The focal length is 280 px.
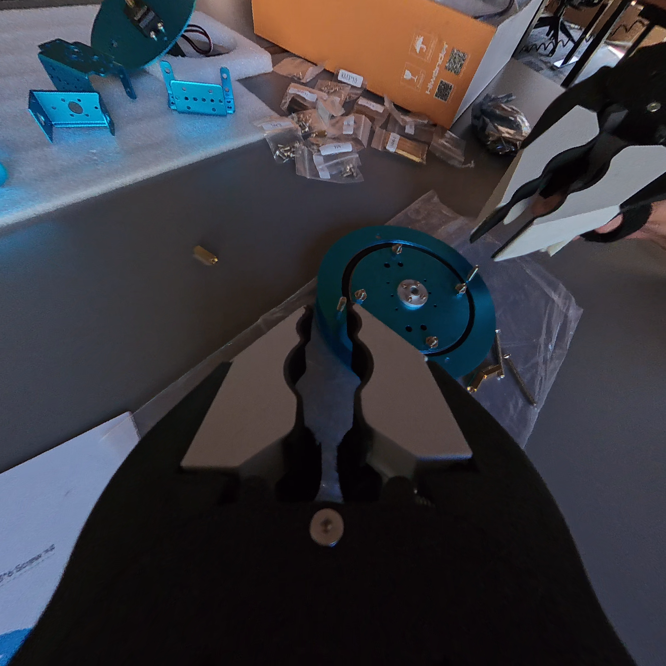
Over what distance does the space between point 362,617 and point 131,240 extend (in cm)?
23.4

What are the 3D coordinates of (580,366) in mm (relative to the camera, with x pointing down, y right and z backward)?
(25, 187, -211)

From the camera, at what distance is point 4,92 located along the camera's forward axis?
22.9 cm

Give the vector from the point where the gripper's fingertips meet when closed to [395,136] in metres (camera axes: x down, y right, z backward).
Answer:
(-0.196, 0.068, -0.148)

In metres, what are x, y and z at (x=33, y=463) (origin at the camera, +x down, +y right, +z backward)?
(0.060, -0.138, -0.129)

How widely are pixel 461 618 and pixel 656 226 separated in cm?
31.6

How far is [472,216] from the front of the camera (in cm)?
27.1

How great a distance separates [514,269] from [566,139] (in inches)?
3.87

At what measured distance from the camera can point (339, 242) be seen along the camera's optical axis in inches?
7.55

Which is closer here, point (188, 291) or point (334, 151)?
point (188, 291)

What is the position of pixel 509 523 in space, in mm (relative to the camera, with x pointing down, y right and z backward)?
(37, 34, -54)

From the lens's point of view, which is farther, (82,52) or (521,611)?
(82,52)

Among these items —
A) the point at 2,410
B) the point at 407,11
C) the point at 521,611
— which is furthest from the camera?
the point at 407,11

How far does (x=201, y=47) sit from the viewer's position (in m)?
0.314

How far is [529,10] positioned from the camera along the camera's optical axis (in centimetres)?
37.2

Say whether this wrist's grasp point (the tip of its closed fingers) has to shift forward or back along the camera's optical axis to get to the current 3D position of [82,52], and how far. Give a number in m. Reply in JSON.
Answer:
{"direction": "forward", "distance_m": 0.076}

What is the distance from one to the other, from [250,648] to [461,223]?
297 millimetres

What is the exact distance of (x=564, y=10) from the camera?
2.733 meters

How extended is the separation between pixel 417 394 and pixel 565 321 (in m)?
0.223

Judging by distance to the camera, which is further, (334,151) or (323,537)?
(334,151)

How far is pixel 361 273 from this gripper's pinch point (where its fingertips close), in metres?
0.043

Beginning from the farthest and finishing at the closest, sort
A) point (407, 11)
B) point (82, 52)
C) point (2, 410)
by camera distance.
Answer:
point (407, 11) > point (82, 52) > point (2, 410)

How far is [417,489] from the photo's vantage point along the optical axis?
62 mm

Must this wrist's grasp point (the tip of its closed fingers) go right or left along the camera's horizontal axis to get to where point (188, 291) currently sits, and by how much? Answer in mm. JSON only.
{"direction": "left", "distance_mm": 95}

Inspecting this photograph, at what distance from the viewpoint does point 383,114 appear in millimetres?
322

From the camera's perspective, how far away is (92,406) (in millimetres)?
144

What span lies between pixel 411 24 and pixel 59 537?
47.2 centimetres
